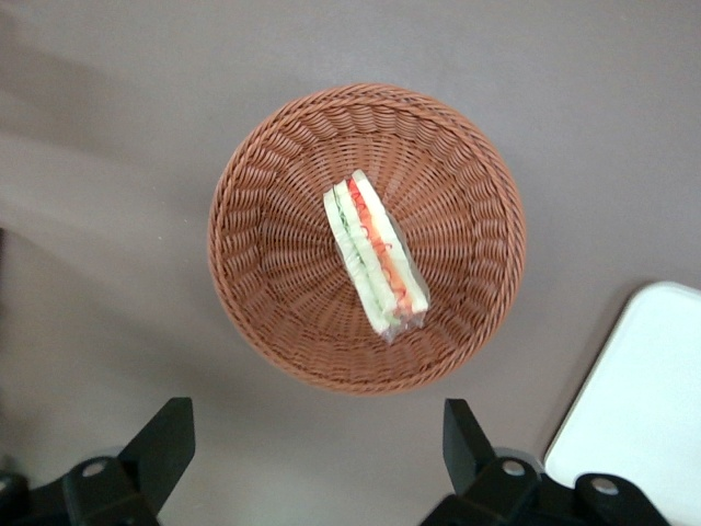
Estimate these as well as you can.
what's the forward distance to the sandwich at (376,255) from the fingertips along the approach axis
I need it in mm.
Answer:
195 mm
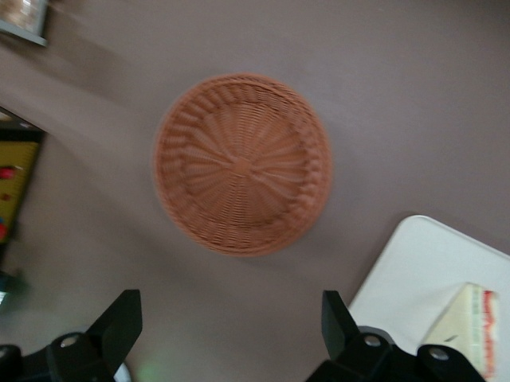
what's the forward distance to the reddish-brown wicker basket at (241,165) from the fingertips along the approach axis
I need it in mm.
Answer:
383 mm
